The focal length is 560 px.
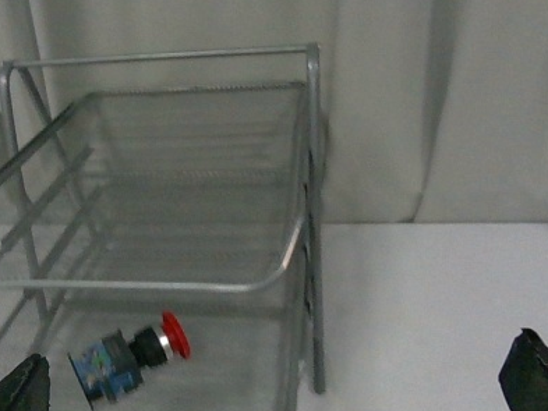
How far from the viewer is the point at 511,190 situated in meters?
0.678

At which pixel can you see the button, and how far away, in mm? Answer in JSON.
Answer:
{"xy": [128, 357], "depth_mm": 365}

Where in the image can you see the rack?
(128,276)

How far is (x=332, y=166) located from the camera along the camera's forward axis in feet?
2.190

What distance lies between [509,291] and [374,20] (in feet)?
1.019

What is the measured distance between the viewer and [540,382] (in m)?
0.094

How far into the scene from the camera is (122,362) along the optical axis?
0.361m

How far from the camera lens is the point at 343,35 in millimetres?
578

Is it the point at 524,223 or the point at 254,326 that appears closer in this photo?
the point at 254,326

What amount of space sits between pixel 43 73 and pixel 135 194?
180mm

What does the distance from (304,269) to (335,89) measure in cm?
23.6

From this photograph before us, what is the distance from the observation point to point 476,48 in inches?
22.91

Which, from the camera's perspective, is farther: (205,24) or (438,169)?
(438,169)

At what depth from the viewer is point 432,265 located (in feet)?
2.110

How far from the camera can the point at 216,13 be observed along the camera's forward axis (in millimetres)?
570

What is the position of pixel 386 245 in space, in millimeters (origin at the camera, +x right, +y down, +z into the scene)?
(132, 49, 677)

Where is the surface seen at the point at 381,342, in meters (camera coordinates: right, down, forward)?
(0.102, 0.131, 0.541)

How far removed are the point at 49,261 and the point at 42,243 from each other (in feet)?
0.076
